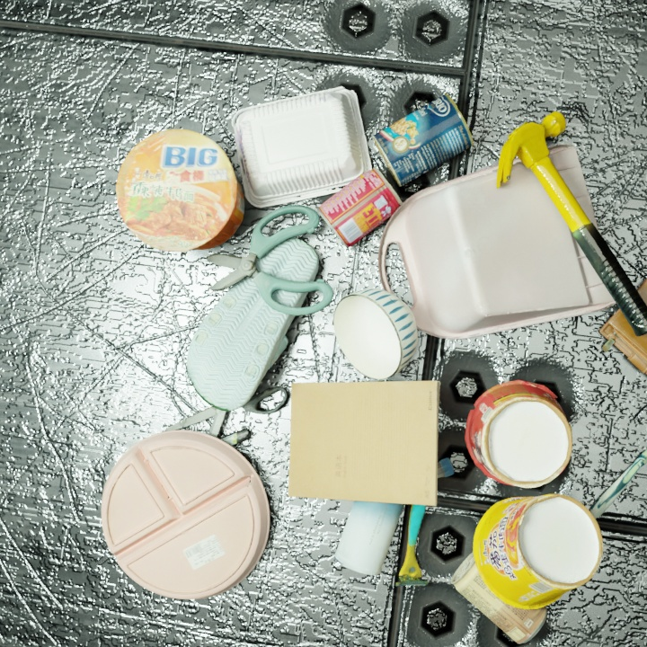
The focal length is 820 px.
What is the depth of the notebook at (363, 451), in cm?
103.6
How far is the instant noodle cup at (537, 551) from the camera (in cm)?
99.2
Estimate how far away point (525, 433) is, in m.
0.968
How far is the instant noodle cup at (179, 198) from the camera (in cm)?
105.6
